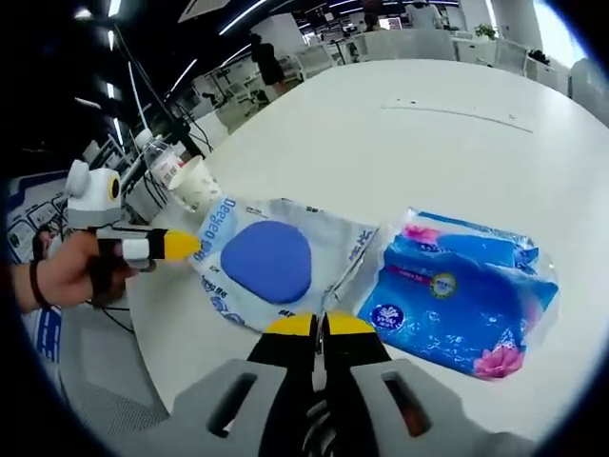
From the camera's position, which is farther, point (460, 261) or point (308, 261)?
point (308, 261)

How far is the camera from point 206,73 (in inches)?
133.39

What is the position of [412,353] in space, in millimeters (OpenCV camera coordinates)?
(64, 85, 98)

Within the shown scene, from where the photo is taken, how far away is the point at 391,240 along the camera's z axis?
4.62 inches

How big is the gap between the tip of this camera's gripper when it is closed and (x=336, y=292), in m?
0.010

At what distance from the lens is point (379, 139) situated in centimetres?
25.0

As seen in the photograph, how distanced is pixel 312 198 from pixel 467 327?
19.3cm

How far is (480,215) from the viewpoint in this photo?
0.436ft

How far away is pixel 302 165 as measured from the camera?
275 mm

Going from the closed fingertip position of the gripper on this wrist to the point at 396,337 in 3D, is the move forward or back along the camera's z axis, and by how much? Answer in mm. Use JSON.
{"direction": "back", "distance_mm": 19}

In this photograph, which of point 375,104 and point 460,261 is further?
point 375,104

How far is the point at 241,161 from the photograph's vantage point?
1.212 feet

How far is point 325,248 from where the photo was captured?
0.549 ft

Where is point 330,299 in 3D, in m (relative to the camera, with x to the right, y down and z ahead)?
(0.012, 0.053, 0.133)

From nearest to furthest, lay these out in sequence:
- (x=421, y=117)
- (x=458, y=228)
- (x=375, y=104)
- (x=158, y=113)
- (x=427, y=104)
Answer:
(x=458, y=228) < (x=421, y=117) < (x=427, y=104) < (x=375, y=104) < (x=158, y=113)

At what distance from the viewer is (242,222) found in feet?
0.729

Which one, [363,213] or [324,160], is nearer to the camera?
[363,213]

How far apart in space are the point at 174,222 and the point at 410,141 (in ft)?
1.430

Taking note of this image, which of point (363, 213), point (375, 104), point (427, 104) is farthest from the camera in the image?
point (375, 104)

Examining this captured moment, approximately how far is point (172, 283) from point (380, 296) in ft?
0.885

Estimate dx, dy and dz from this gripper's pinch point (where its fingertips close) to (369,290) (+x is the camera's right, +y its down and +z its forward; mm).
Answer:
(28, -8, 3)

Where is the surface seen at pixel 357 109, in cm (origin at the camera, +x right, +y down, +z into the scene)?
(8.3, -21.6, 33.7)

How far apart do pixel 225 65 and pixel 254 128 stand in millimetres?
4928

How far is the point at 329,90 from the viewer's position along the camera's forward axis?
48.8 centimetres

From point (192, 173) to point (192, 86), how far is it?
546.9 cm

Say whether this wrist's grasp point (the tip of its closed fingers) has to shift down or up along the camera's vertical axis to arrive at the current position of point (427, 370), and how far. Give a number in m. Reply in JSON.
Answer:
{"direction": "down", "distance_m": 0.039}

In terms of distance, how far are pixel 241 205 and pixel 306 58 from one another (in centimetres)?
304.2
